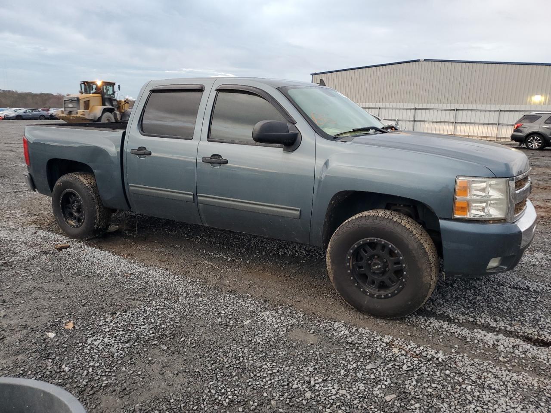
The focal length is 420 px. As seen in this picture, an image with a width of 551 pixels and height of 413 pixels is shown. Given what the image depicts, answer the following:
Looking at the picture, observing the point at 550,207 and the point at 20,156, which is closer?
the point at 550,207

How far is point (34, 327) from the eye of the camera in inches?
119

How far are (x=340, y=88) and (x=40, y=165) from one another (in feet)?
100

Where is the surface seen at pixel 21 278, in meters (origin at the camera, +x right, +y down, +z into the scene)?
(-2.33, 0.66, 3.87)

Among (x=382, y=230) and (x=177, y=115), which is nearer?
(x=382, y=230)

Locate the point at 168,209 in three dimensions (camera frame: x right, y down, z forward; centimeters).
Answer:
(-108, 3, 424)

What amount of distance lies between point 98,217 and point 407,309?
342 cm

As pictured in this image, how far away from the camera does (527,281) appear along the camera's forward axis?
3867mm

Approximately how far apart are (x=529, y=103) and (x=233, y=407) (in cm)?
3034

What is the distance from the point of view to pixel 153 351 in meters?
2.75

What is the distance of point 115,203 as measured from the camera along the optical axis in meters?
4.56

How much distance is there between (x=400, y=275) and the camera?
3113 millimetres

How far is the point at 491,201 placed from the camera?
286 cm

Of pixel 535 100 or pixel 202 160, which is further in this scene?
pixel 535 100

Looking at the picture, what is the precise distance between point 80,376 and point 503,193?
2.94m

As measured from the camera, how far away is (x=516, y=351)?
9.14 feet

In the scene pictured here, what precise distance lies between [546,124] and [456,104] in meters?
12.3

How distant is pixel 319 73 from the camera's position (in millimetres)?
34812

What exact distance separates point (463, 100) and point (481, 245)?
28617mm

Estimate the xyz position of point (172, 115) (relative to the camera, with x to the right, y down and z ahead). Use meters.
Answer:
(-1.02, -0.90, 4.18)

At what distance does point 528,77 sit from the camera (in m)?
26.4

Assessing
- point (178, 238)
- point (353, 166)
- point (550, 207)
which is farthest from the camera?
point (550, 207)

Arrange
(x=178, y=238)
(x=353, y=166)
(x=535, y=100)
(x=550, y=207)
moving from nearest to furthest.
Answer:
1. (x=353, y=166)
2. (x=178, y=238)
3. (x=550, y=207)
4. (x=535, y=100)
